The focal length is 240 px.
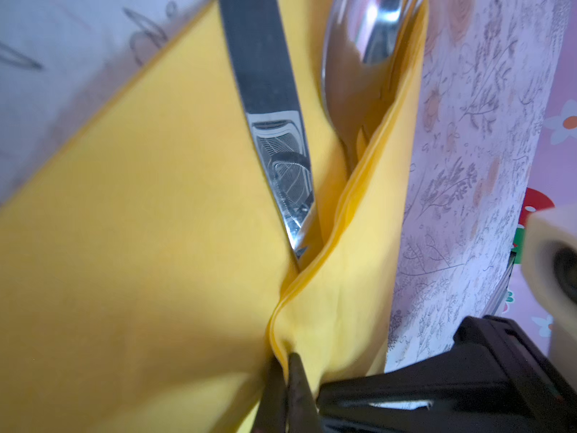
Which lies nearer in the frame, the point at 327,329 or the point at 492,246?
the point at 327,329

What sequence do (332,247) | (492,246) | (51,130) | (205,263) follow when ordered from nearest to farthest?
(51,130), (205,263), (332,247), (492,246)

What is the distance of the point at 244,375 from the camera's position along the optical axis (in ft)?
0.26

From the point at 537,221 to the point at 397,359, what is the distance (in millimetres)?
149

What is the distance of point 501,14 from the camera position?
173 mm

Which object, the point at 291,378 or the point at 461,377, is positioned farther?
the point at 461,377

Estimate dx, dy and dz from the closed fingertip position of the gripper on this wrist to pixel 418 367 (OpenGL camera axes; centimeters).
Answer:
(6.1, -1.0, -1.7)

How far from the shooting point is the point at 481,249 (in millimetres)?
292

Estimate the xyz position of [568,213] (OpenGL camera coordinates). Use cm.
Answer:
(8.5, 0.1, -7.3)

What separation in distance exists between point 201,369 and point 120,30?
79 millimetres

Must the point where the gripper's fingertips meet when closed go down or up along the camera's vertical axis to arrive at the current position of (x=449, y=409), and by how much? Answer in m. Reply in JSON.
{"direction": "down", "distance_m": 0.026}

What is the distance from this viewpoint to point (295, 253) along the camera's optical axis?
8.4 cm

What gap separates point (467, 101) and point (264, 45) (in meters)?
0.17

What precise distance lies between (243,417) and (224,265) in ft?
0.18

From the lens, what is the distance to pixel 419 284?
0.587ft

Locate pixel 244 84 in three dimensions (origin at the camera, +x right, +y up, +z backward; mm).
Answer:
(-11, 31, -62)

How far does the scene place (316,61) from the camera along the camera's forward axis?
0.07 m

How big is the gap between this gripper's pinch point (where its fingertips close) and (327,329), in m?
0.02

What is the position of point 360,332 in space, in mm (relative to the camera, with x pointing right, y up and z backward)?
(33, -50, -109)

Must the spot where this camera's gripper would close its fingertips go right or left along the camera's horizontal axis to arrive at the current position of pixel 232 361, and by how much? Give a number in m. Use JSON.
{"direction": "left", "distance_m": 0.017}

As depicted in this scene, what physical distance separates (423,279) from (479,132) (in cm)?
11.8

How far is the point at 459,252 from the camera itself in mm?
231

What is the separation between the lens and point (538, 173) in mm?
445

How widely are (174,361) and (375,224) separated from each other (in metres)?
0.08

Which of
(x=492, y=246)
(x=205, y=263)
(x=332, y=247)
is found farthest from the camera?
(x=492, y=246)

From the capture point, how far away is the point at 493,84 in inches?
7.63

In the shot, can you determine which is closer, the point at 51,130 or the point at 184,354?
the point at 51,130
